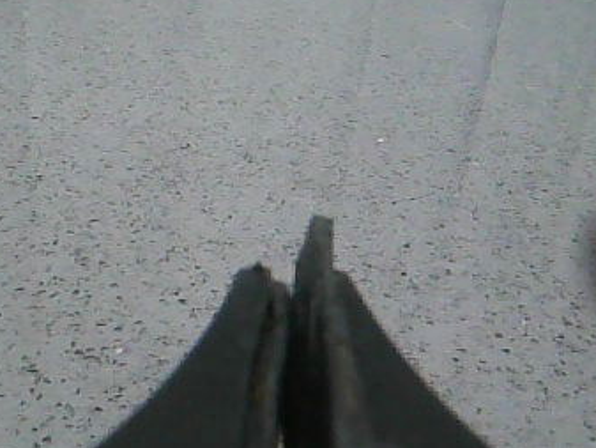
Of the surface at (312, 131) and the surface at (301, 239), the more distant from the viewpoint is the surface at (312, 131).
The straight-line distance between the surface at (186, 225) and the surface at (575, 131) is 232 mm.
Measured from the camera, the surface at (186, 225) is 313 mm away.
The segment joining the surface at (39, 100) and the surface at (101, 142) has a length of 54 mm.
